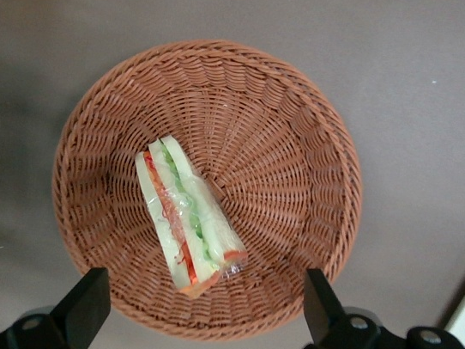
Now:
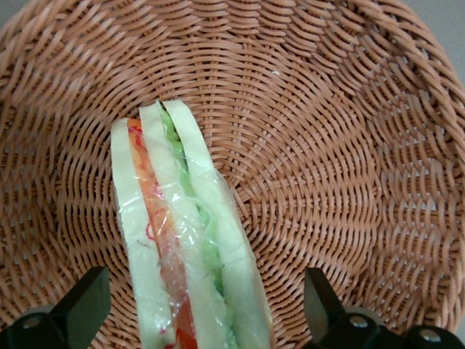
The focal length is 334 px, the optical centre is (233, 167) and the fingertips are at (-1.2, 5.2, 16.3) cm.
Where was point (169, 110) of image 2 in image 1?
[165, 143]
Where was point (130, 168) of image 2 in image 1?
[149, 181]
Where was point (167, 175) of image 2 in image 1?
[168, 183]
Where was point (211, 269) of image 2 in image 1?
[194, 226]
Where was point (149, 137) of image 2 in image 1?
[156, 162]
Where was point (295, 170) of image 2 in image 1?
[247, 163]
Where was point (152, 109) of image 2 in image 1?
[155, 144]
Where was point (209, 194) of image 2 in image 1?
[190, 189]
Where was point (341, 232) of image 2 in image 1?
[285, 195]
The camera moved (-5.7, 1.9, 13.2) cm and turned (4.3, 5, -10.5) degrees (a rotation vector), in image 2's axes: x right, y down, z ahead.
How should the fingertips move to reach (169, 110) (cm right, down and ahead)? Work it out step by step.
Match in image 1: (165, 143)
Lens distortion: small
Without the rotation = (165, 143) rotated by (-4.3, -5, 10.5) degrees = (138, 153)
Disparity in y = 153 − 110 = 43 px
Pixels from centre = 153 − 167 = -14 px
Depth = (focal length × move down − pixels from centre × move ahead) ÷ disparity = (334 × 1.9 − (-14) × 13.2) ÷ 43 = (634.6 − (-184.8)) ÷ 43 = 819.4 ÷ 43 = 19.1 cm
Right of the camera = (x − centre x) × depth ÷ focal length = (169 − 233) × 19.1 ÷ 334 = -3.7 cm
Down from the camera = (y − centre y) × depth ÷ focal length = (110 − 167) × 19.1 ÷ 334 = -3.3 cm
Offset = (right, down, depth) − fingertips = (-3.7, -3.3, 19.1) − (-1.2, 5.2, 16.3) = (-2.5, -8.5, 2.8) cm
Would the fingertips close on that exact spot? no
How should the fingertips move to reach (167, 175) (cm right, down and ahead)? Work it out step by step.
Match in image 1: (168, 183)
Lens distortion: small, but the shift is too small to rely on once the turn is undone
Depth by eye ≈ 15.6 cm
Right of the camera = (x − centre x) × depth ÷ focal length = (167 − 233) × 15.6 ÷ 334 = -3.1 cm
Down from the camera = (y − centre y) × depth ÷ focal length = (175 − 167) × 15.6 ÷ 334 = 0.4 cm
Offset = (right, down, depth) − fingertips = (-3.1, 0.4, 15.6) − (-1.2, 5.2, 16.3) = (-1.9, -4.8, -0.7) cm
Would the fingertips close on that exact spot? no
